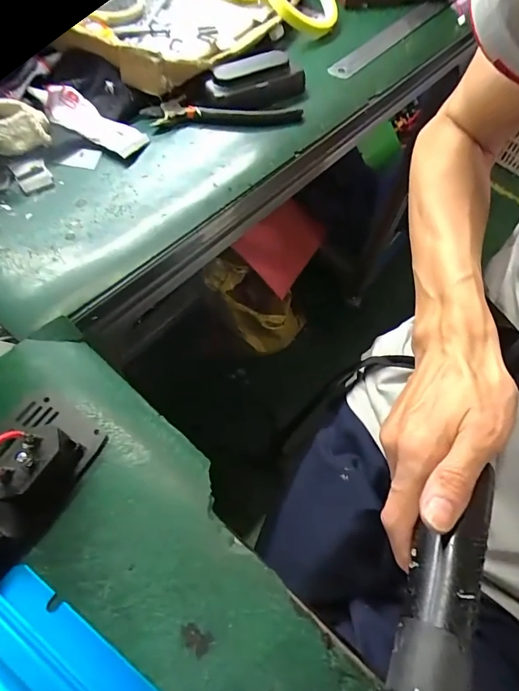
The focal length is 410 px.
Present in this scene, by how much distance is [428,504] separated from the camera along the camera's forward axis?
0.213m

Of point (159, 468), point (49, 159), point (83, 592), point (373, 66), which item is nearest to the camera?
point (83, 592)

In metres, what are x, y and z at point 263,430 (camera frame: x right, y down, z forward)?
(0.010, 0.222, 1.076)

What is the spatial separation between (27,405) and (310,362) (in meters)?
1.033

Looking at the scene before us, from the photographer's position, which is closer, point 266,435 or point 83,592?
point 83,592

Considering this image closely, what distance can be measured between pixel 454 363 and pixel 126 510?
0.216 metres

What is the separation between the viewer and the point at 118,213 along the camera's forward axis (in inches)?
12.95

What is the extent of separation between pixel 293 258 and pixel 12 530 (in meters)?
0.891

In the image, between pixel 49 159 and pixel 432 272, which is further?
pixel 49 159

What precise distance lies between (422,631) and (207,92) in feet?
1.438

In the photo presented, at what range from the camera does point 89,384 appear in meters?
0.262

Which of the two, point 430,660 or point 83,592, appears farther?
point 83,592

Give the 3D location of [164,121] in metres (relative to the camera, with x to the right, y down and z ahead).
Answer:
(-0.087, -0.206, 0.378)

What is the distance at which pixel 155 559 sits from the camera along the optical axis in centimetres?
22.1

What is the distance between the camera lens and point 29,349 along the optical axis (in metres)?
0.265

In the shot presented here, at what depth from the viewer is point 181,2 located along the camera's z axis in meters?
0.444

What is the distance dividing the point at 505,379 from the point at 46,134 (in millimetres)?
384

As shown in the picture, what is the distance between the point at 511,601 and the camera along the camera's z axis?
29.6cm

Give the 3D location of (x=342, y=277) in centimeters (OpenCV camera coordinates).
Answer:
(22.3, -18.4, 110.9)

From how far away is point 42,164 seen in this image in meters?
0.339

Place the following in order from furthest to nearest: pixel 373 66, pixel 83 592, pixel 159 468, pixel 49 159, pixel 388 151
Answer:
1. pixel 388 151
2. pixel 373 66
3. pixel 49 159
4. pixel 159 468
5. pixel 83 592

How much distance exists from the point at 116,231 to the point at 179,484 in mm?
200

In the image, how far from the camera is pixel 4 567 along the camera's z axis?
0.684 ft
